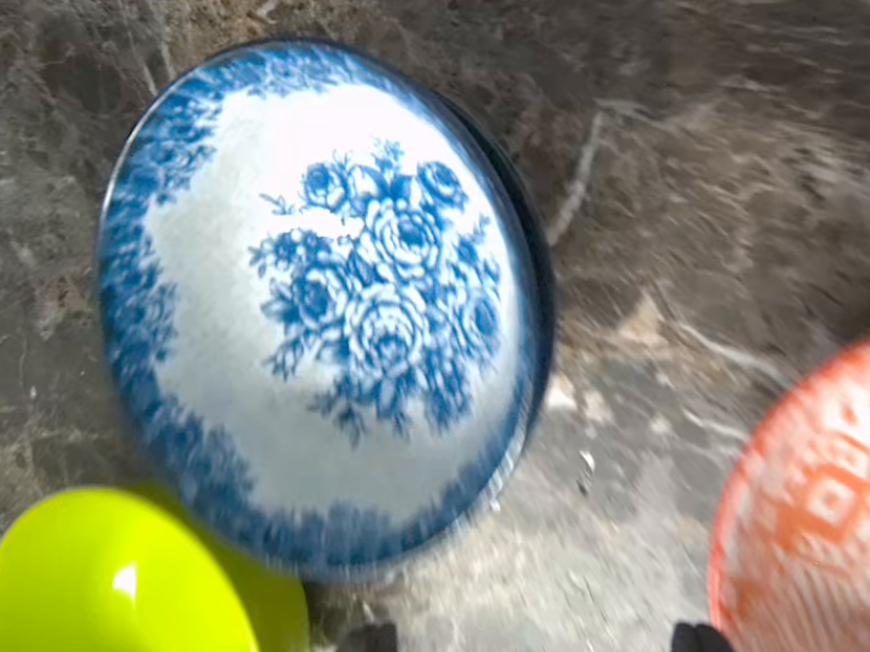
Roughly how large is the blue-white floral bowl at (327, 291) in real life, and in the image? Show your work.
Real size: about 11.6 cm
Edges: (212, 59), (435, 539)
Size in pixels = sqrt((435 - 212)^2 + (539 - 59)^2) = 529 px
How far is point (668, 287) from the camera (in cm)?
21.4
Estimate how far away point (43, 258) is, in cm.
28.3
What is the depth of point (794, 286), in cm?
20.4
